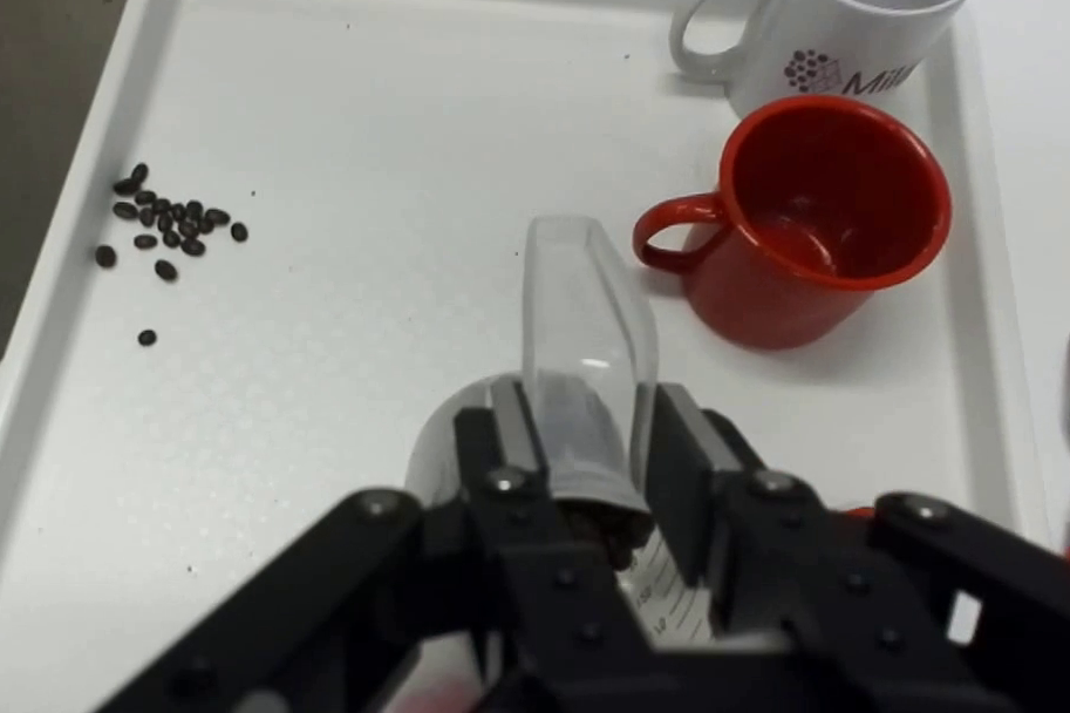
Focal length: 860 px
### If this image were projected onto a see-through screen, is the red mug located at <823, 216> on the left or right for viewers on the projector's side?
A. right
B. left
A

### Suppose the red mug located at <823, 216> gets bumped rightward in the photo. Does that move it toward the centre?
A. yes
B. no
B

